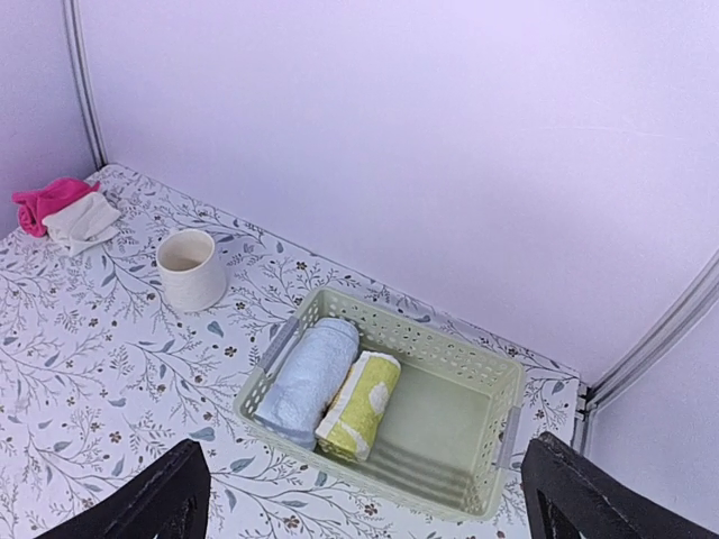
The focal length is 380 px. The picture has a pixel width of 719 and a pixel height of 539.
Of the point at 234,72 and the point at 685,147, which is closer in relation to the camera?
the point at 685,147

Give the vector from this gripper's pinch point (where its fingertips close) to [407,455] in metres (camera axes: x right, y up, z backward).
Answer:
(0.054, -0.178, -0.332)

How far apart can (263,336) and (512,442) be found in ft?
1.17

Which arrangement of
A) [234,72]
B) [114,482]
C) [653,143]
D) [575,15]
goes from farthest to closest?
[234,72] > [114,482] > [653,143] > [575,15]

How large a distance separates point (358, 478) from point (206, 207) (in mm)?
572

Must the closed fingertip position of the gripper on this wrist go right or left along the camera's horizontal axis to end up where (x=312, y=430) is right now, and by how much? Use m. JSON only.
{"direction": "left", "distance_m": 0.055}

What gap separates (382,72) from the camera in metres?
0.41

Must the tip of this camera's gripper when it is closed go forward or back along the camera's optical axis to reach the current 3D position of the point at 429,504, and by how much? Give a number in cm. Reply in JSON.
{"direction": "forward", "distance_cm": 23.6}

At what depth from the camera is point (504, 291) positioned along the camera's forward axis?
0.52 m

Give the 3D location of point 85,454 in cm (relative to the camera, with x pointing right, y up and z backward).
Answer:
(-34.6, -23.6, -35.4)

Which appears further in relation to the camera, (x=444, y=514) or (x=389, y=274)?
(x=389, y=274)

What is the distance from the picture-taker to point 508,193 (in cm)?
43.4

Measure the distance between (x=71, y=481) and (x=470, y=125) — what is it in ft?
2.12

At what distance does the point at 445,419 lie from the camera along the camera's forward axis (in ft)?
1.52

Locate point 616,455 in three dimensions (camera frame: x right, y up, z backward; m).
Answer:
(0.359, -0.266, -0.412)

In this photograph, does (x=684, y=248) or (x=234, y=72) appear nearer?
(x=684, y=248)

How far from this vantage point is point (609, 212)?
0.38 meters

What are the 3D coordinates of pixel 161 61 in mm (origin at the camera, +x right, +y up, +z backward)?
(-351, 360, -542)

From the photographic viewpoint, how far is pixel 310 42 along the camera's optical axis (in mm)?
424

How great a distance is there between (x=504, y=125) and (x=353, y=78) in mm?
191

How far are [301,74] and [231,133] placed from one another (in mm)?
179

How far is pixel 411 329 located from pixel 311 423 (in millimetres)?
174

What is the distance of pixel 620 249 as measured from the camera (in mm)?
398

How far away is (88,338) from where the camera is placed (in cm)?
46.8

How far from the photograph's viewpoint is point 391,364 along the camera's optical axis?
451mm

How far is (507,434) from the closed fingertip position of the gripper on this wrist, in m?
0.36

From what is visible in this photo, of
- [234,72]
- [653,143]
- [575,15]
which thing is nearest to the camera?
[575,15]
